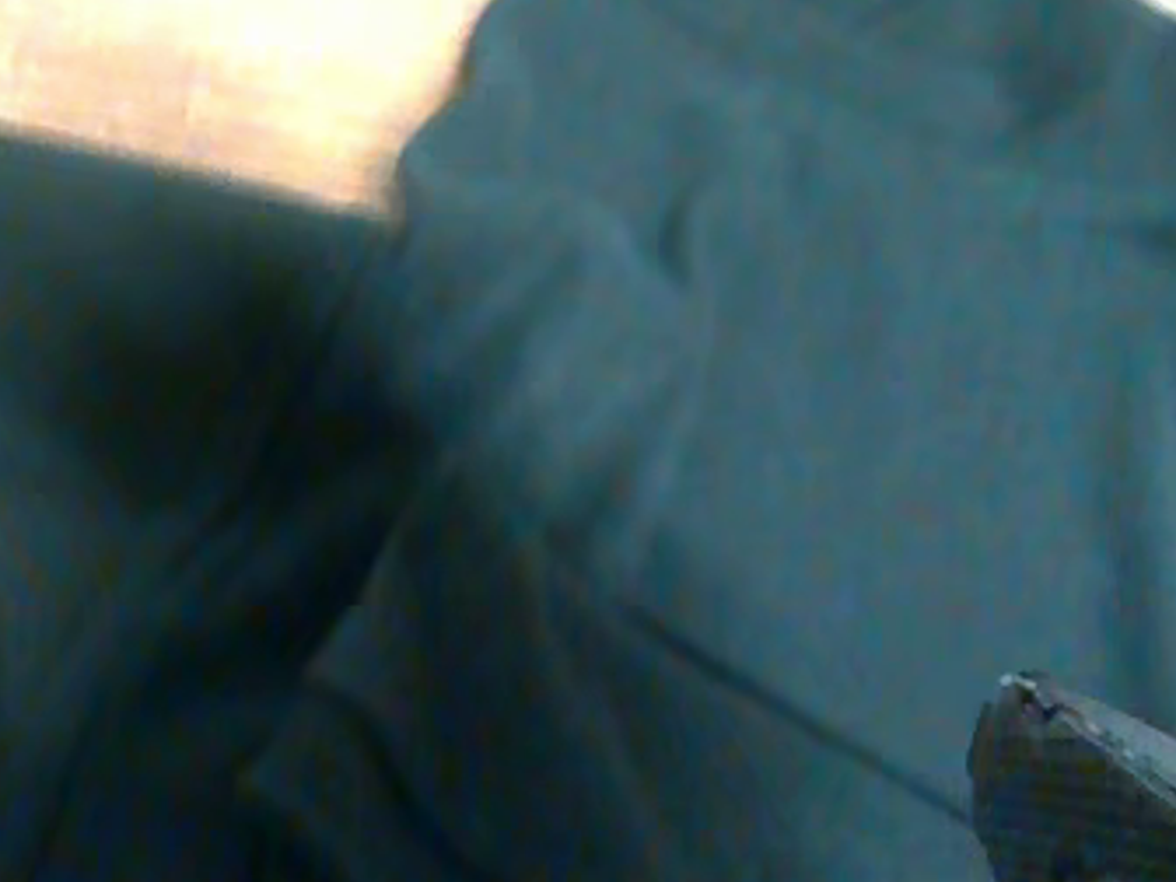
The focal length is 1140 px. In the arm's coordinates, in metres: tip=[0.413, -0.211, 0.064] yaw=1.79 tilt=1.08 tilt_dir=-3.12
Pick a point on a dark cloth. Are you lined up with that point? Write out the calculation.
Dark cloth: pixel (428, 572)
Going straight down, the gripper lands at: (255, 870)
Error right in the picture ≈ 0.022 m
Error up in the picture ≈ 0.043 m
Picture right, in the arm's axes = (cos(yaw), sin(yaw)) = (cos(1.79), sin(1.79)) = (-0.217, 0.976)
Picture up, in the arm's axes = (-sin(yaw), cos(yaw)) = (-0.976, -0.217)
Move = error right · picture right + error up · picture up = 0.022 · (-0.217, 0.976) + 0.043 · (-0.976, -0.217) = (-0.047, 0.012) m
Target = tip + move = (0.413, -0.211) + (-0.047, 0.012) = (0.366, -0.199) m
Length of the move = √((-0.047)² + 0.012²) = 0.049 m
Lined up (within 0.02 m)? 0.049 ≥ 0.02, so no
